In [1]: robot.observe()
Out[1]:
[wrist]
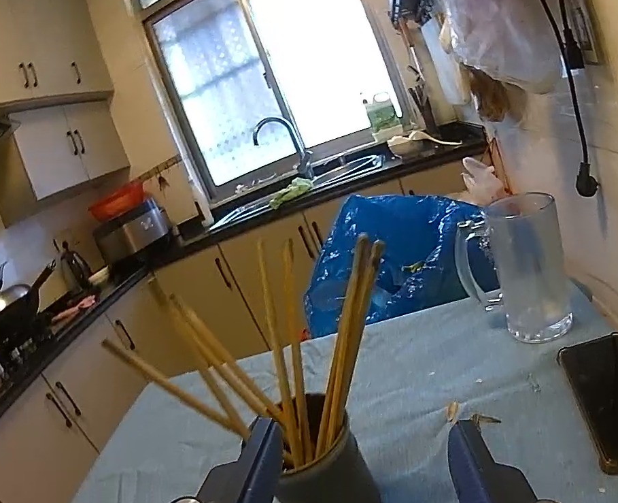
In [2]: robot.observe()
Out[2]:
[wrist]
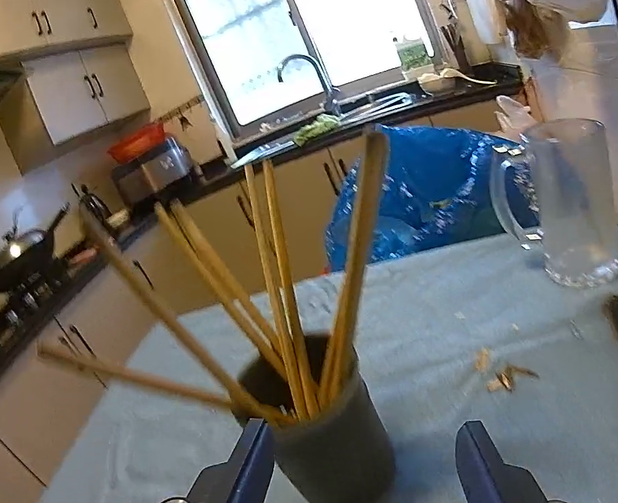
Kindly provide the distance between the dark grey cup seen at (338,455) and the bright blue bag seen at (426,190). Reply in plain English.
About 0.62 meters, straight-line.
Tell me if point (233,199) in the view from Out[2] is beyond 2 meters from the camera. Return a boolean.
False
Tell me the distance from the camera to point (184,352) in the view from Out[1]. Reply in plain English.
Estimated at 1.75 meters.
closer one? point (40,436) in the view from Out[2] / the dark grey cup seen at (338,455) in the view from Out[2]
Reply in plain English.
The dark grey cup seen at (338,455) in the view from Out[2] is the nearer one.
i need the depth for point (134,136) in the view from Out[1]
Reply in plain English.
Its depth is about 2.10 meters.
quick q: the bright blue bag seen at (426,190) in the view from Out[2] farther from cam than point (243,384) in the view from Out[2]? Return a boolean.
True
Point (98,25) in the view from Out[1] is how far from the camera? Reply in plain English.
Around 1.92 meters.
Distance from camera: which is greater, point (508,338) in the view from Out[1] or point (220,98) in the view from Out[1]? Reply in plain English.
Point (220,98) in the view from Out[1] is the farther one.
